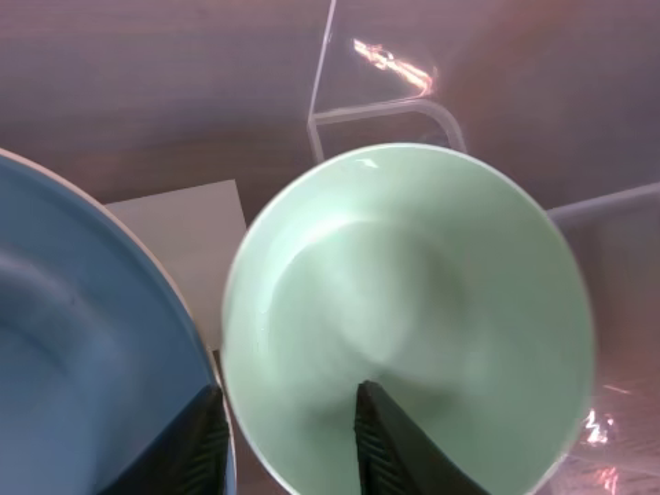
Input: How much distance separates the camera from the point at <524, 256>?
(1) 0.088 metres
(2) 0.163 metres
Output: (2) 0.163 metres
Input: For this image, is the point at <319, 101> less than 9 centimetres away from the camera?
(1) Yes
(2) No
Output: (2) No
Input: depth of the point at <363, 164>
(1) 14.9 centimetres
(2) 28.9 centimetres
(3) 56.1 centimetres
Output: (1) 14.9 centimetres
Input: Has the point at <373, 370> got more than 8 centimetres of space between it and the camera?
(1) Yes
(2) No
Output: (1) Yes
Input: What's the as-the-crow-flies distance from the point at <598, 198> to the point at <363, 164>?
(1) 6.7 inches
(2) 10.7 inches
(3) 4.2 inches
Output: (1) 6.7 inches
